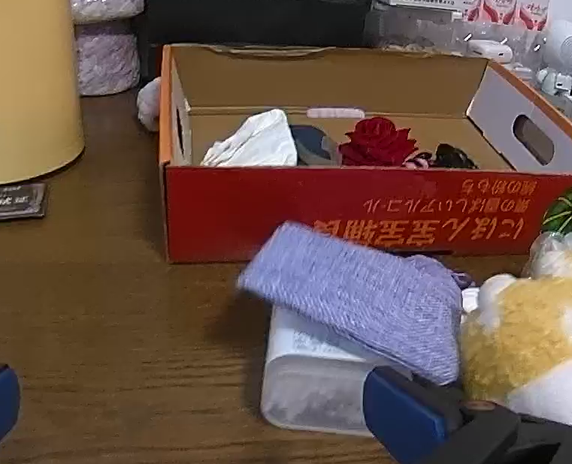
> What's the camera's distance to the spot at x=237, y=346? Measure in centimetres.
Approximately 28.1cm
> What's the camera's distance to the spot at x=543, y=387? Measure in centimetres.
Approximately 19.5cm
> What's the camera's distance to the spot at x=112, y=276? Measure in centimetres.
Approximately 32.2cm
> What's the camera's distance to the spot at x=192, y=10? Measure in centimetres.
Approximately 59.2cm
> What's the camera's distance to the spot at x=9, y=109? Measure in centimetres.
Approximately 38.4cm
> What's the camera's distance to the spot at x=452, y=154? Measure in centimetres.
Approximately 43.5cm
